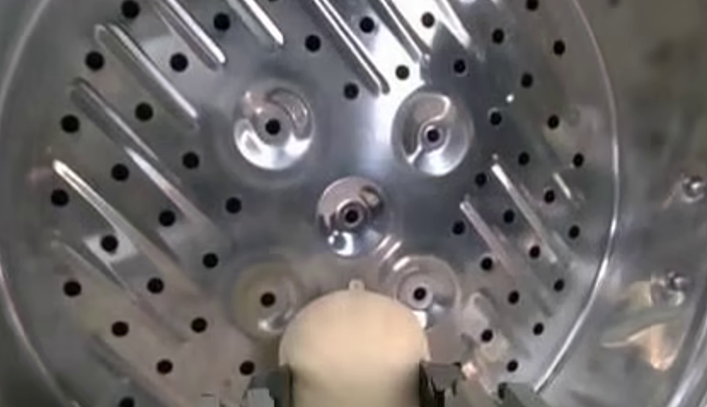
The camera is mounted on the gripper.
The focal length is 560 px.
What depth does the camera see pixel (258,366) at? (Unit: centimetres) Digits only.
24.1
Camera distance of pixel (440,137)? (Unit: centimetres) Digits only.
25.3
Compute the depth of pixel (573,346) in camera coordinates. (Unit: centimetres) Digits only.
28.5
Work out how far pixel (677,208) is from the camera's viewpoint. (Unit: centimetres) Digits only.
25.8
What's the range from the camera to pixel (500,235)? (Unit: centimetres) Digits only.
26.8
Find the distance between pixel (447,43) and the camera. (Unit: centimetres) Digits only.
25.1
Looking at this photo, what's the depth of pixel (358,138)? (Unit: centimetres) Digits only.
24.1
